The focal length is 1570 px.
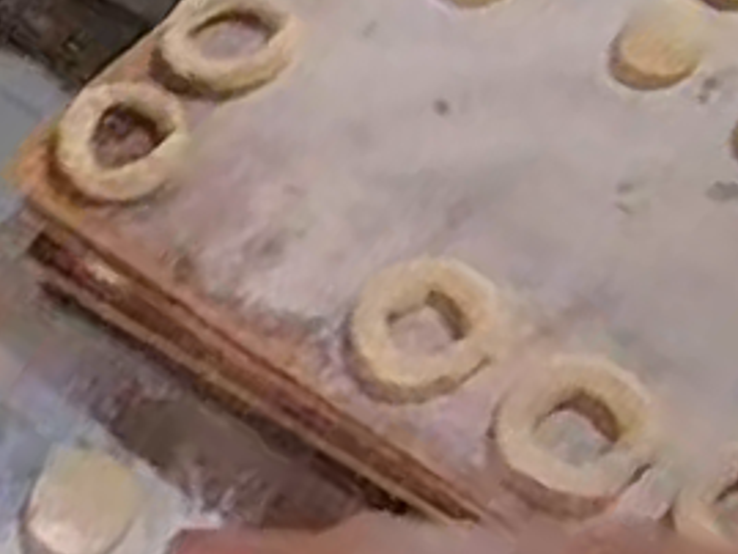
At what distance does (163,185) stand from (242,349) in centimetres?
9.1

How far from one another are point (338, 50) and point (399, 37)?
0.033 m

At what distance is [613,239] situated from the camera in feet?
2.317

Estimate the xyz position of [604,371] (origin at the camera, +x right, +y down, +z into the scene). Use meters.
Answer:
(0.099, 0.040, 0.662)

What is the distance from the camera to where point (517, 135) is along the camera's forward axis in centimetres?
74.6

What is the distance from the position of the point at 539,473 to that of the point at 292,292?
0.472ft

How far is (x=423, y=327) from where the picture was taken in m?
0.690

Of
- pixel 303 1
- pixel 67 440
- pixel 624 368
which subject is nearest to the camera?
pixel 624 368

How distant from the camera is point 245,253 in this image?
72.2cm

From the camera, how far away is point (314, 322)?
70.1 centimetres

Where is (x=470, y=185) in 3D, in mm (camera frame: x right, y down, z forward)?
(48, -43, 734)

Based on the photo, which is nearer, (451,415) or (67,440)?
(451,415)

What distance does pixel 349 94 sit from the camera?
77.3cm

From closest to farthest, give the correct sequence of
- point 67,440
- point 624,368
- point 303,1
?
1. point 624,368
2. point 67,440
3. point 303,1

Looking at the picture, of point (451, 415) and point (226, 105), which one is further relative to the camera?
point (226, 105)

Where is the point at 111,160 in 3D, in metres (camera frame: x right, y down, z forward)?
(-0.124, -0.056, 0.752)

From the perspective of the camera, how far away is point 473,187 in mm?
732

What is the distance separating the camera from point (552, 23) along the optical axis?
0.790 metres

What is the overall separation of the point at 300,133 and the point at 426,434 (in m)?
0.178

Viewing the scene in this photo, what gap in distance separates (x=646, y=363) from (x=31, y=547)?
0.280 meters

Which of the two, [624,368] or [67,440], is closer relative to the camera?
[624,368]

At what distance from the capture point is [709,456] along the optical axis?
635 millimetres

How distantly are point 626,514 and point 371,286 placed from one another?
0.157 metres
